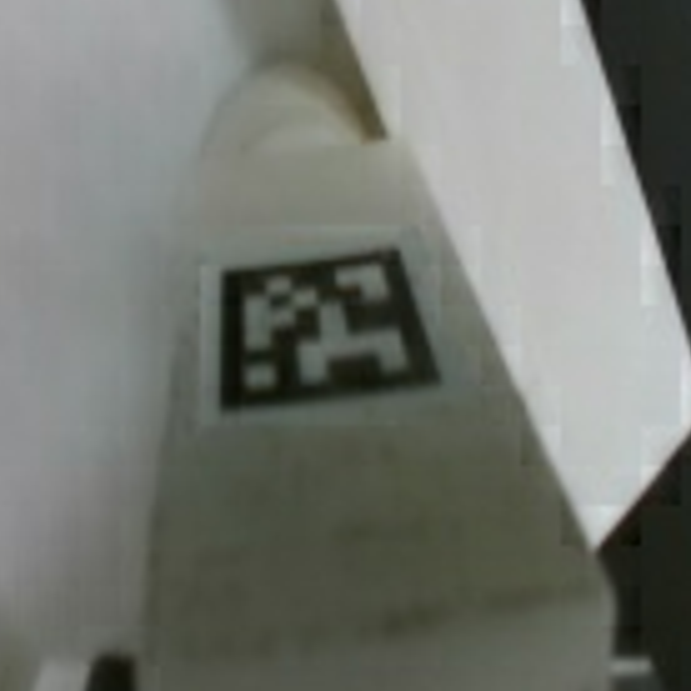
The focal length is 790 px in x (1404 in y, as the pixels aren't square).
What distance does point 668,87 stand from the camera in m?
0.147

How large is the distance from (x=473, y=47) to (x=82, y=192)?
0.068 metres

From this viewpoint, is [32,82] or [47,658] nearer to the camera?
[32,82]

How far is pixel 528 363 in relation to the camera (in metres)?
0.123

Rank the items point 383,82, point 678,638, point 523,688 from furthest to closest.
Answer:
point 678,638
point 383,82
point 523,688

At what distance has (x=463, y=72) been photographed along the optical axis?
0.368ft

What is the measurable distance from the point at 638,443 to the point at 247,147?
0.067 metres

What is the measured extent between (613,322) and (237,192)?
0.059 metres

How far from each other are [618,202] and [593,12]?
0.031 metres

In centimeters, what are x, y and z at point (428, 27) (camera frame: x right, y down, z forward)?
(1.1, -2.5, 11.0)

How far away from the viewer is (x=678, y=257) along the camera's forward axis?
0.155m

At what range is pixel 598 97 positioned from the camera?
0.116 meters

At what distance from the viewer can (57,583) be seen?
149 mm

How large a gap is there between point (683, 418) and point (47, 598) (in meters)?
0.114

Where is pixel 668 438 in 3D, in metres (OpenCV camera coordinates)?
(0.051, 0.008, 0.130)

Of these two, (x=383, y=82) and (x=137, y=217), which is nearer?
(x=383, y=82)

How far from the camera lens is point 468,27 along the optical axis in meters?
0.111

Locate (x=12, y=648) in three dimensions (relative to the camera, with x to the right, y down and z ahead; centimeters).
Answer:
(-6.4, 3.3, 15.0)

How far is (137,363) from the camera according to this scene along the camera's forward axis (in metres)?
0.142

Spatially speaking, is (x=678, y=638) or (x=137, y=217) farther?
(x=678, y=638)

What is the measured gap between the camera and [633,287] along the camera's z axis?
0.123m

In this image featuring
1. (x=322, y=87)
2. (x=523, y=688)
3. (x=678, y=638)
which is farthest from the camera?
(x=678, y=638)
